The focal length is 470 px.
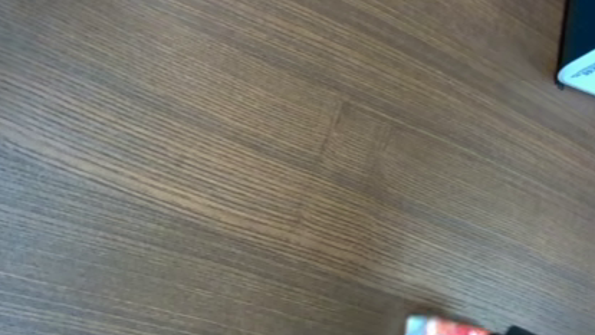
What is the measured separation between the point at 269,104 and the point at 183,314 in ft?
0.423

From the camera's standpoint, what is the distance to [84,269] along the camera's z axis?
0.787ft

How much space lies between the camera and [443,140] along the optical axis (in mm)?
315

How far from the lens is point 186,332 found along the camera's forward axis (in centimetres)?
25.1

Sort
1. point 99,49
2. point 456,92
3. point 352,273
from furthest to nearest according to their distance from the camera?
point 456,92 → point 352,273 → point 99,49

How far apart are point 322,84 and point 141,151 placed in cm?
11.4

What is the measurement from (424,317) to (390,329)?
0.026m

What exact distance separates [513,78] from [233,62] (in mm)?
204

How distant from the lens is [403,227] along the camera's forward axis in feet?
0.981

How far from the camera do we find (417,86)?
1.026ft

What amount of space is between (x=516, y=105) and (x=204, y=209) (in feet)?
0.771

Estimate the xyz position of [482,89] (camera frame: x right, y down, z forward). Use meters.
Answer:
(0.131, -0.055, 0.329)

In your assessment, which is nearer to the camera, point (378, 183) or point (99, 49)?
point (99, 49)

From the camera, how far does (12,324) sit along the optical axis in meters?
0.227

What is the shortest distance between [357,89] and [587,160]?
0.657 feet

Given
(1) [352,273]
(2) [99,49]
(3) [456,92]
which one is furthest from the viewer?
(3) [456,92]

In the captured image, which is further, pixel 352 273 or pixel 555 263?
pixel 555 263

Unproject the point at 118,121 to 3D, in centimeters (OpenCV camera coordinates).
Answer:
(-9.5, -2.4, 25.3)

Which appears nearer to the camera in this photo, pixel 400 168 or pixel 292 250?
pixel 292 250

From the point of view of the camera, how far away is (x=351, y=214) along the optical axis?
0.289m

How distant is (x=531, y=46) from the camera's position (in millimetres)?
347

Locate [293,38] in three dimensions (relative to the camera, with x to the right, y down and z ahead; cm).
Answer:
(-0.2, -7.8, 28.9)

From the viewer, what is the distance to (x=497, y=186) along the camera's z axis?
325 mm
